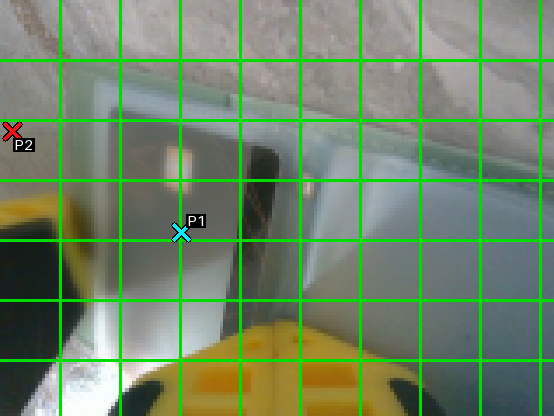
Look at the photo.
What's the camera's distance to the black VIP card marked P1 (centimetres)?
10.7

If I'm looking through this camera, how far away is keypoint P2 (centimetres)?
14.2

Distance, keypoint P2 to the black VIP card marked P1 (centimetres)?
9.4

